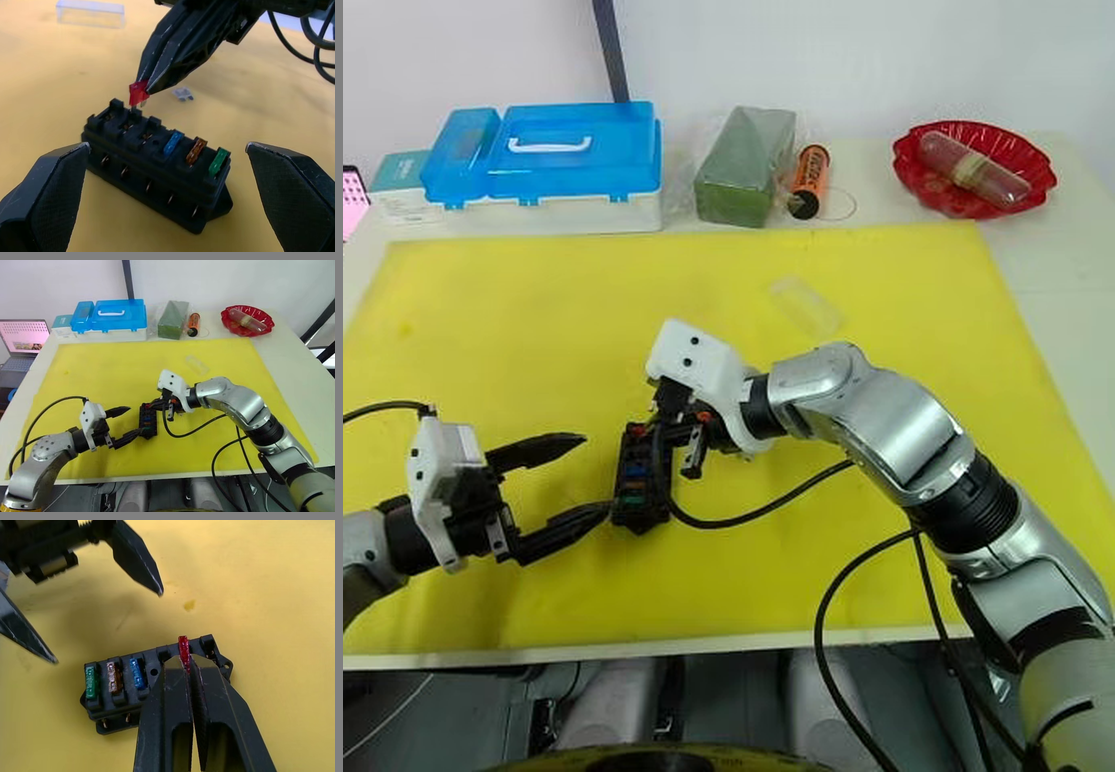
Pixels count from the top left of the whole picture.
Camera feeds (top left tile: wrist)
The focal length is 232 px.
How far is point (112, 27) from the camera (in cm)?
35.7
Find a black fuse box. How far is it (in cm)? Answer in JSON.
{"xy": [155, 170], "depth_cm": 13.4}
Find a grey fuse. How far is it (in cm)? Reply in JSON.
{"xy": [182, 95], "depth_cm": 24.3}
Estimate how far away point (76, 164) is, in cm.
8.8
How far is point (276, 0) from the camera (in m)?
0.122
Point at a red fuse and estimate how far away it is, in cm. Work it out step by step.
Location: (138, 92)
Edge pixels: (137, 81), (139, 103)
Span in pixels = √((139 − 137)² + (103 − 81)²) = 22 px
Real span ≈ 1.3 cm
Distance = focal length × real span ÷ span in pixels = 232 × 1.3 ÷ 22 = 13.7 cm
